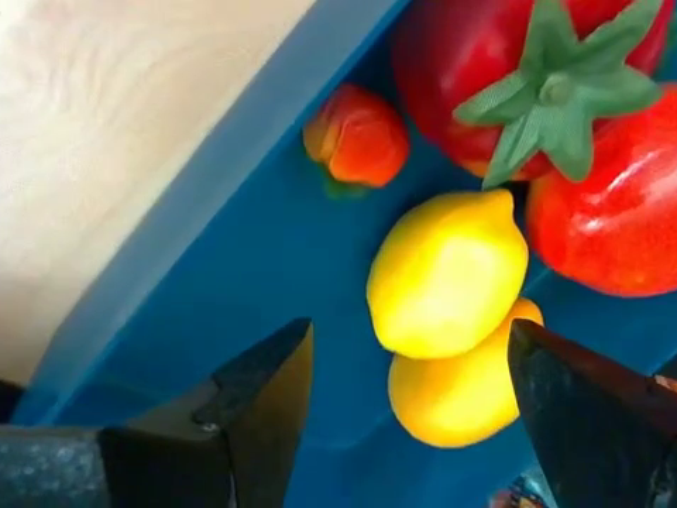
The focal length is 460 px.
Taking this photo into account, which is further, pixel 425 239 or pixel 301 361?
pixel 425 239

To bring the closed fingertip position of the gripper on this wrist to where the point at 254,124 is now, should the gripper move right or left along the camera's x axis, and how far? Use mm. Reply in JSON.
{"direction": "left", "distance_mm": 33}

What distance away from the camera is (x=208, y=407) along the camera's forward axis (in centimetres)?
6.4

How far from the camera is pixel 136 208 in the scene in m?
0.156

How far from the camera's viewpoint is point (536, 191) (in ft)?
0.517

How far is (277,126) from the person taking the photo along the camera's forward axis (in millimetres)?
91

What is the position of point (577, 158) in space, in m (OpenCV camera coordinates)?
(0.058, -0.023, 0.108)

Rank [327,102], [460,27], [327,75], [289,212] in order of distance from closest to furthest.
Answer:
1. [327,75]
2. [460,27]
3. [327,102]
4. [289,212]

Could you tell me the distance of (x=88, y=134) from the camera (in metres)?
0.139

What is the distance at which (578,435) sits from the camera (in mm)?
63

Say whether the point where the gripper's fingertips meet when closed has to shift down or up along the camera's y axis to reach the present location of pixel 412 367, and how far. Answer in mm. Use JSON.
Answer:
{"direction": "down", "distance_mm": 27}

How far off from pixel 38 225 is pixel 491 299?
0.497 feet

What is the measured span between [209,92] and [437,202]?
8.3cm

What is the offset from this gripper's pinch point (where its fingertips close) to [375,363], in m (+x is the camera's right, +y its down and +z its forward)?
(0.006, 0.037, 0.130)

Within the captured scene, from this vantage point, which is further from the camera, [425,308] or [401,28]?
[425,308]

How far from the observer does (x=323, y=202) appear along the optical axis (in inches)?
6.94

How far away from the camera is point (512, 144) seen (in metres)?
0.105

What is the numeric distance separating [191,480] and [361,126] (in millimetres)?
105

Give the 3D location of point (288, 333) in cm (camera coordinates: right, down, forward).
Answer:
(-1.0, 1.7, 9.6)

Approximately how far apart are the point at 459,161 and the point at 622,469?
8.9 centimetres

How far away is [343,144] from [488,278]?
6.6 centimetres

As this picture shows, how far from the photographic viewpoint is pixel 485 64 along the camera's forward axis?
105 millimetres

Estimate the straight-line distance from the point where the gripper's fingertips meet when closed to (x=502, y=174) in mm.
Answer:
48

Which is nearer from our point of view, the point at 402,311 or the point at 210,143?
the point at 210,143

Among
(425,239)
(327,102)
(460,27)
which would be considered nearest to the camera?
(460,27)

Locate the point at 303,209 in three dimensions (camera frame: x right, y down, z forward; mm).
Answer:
(-13, -17, 176)

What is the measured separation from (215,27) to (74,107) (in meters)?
0.047
